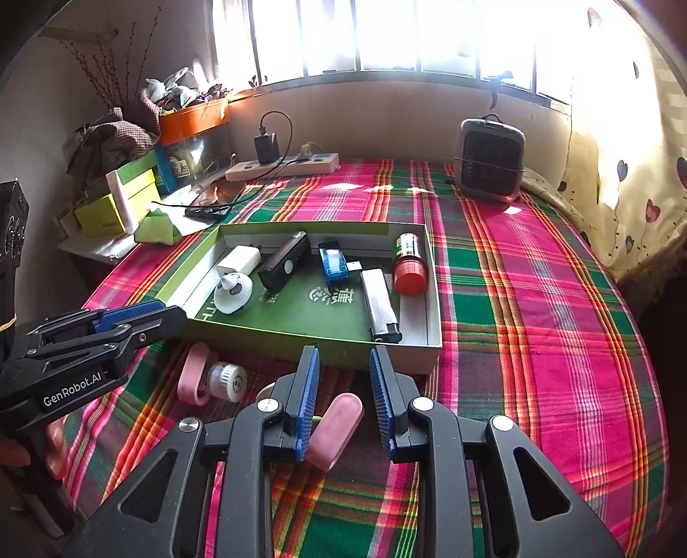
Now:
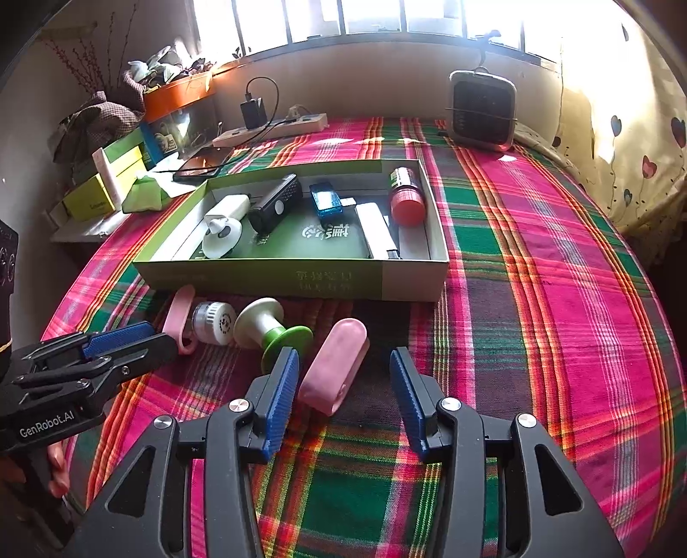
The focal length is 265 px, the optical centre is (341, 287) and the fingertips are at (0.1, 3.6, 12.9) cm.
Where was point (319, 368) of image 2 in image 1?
[320, 435]
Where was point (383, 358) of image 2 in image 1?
[374, 427]
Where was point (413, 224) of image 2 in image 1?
[414, 295]
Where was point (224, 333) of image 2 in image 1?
[236, 392]
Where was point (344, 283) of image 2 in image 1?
[345, 358]
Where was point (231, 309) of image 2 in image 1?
[244, 372]
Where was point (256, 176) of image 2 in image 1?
[267, 228]
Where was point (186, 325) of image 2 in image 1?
[201, 381]
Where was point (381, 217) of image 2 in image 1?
[385, 285]
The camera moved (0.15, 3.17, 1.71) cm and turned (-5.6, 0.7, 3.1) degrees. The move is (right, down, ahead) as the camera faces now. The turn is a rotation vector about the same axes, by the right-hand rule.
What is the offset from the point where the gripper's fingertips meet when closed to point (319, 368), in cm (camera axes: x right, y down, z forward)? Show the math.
In image 1: (320, 435)
Lens distortion: too large to triangulate
Depth: about 11.9 cm
Right of the camera = (x - centre x) * depth / focal length = (319 - 341) * 11.9 / 265 = -1.0 cm
Down from the camera = (y - centre y) * depth / focal length = (368 - 287) * 11.9 / 265 = 3.6 cm
Offset = (right, down, depth) - fingertips = (-1.0, 3.6, 11.9) - (0.1, 3.6, 12.9) = (-1.1, 0.0, -1.0) cm
Would closing now pinch that exact spot? yes
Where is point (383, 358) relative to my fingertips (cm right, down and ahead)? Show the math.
In image 1: (374, 427)
Lens distortion: too large to triangulate
Depth: about 14.2 cm
Right of the camera = (x - centre x) * depth / focal length = (383 - 341) * 14.2 / 265 = 2.3 cm
Down from the camera = (y - centre y) * depth / focal length = (358 - 287) * 14.2 / 265 = 3.8 cm
Offset = (right, down, depth) - fingertips = (2.3, 3.8, 14.2) - (0.1, 3.6, 12.9) = (2.2, 0.2, 1.3) cm
Would closing now pinch that exact spot? maybe
